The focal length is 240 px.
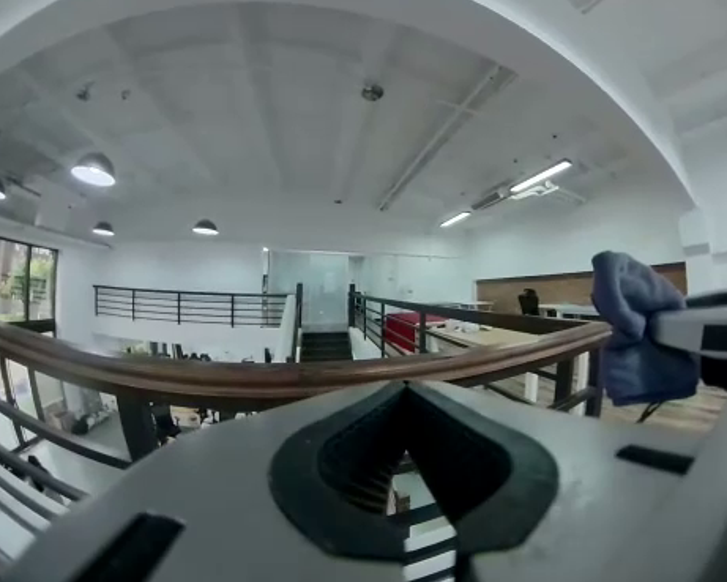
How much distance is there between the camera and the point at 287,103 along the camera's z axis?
2.726 meters

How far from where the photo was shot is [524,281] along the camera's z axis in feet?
16.328

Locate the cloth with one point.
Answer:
[628, 324]

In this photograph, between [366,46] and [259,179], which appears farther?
[259,179]

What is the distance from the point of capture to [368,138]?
11.382 feet

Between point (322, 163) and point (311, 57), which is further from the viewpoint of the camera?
point (322, 163)

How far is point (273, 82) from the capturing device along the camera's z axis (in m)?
2.317

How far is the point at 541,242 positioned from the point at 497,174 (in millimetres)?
1918

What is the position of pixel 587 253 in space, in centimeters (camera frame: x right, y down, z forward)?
(418.2, -62.2, 327.3)

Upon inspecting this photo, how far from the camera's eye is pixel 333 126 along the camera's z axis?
3246 mm

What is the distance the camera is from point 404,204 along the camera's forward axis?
602.5cm

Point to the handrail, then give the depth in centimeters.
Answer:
(210,377), 39.1 centimeters

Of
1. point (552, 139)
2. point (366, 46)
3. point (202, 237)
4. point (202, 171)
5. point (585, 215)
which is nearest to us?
point (366, 46)

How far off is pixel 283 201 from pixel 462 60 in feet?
17.533

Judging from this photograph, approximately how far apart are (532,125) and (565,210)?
2.351 metres

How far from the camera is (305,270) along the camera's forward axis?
7.933m

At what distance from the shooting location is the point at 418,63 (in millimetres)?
1880

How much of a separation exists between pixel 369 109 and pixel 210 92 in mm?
2228

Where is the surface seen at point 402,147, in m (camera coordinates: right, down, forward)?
(0.629, -2.495, 3.651)
